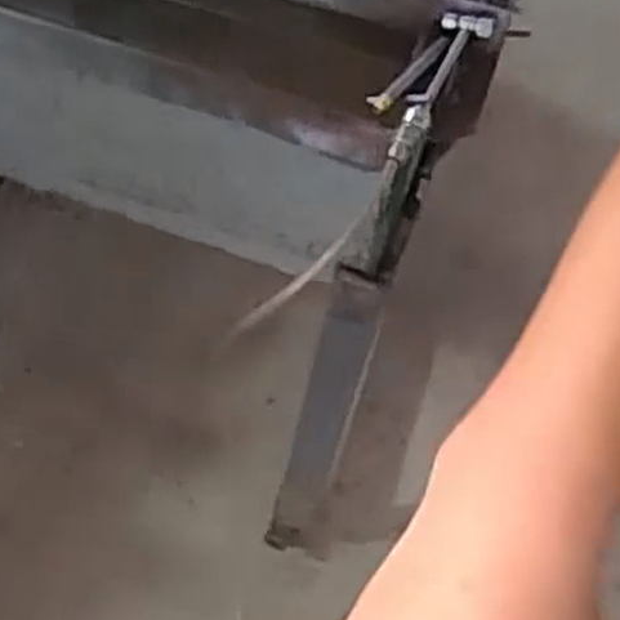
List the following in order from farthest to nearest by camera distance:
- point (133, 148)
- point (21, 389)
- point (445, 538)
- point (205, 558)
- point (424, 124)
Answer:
point (21, 389) → point (205, 558) → point (133, 148) → point (424, 124) → point (445, 538)

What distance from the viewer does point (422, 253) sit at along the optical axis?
163.0cm

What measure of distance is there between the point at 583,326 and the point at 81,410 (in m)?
1.265

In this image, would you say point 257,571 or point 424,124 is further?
point 257,571

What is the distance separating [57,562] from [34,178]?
2.054 ft

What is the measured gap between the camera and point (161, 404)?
1543 millimetres

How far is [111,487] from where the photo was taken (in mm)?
1456

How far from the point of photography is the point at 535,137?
6.350 feet

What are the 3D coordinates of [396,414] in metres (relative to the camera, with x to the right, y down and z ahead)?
(0.136, 0.166, 1.650)

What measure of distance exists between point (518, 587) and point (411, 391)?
1338 mm

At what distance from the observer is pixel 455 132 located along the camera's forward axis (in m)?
0.812

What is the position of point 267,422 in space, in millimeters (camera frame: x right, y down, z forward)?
(-66, 166, 1506)

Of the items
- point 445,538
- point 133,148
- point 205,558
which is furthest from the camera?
point 205,558

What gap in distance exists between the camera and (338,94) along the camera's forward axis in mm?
806

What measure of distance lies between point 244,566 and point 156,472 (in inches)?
7.59

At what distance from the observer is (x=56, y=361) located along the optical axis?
1593 millimetres

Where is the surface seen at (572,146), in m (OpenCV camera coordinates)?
(0.493, -0.313, 1.930)

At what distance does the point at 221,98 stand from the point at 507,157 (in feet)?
3.929

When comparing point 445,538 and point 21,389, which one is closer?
point 445,538

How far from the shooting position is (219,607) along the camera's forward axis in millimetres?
1372

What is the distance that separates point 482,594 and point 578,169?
1.665 meters

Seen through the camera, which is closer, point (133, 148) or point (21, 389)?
point (133, 148)

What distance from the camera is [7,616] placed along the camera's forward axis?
1328 mm
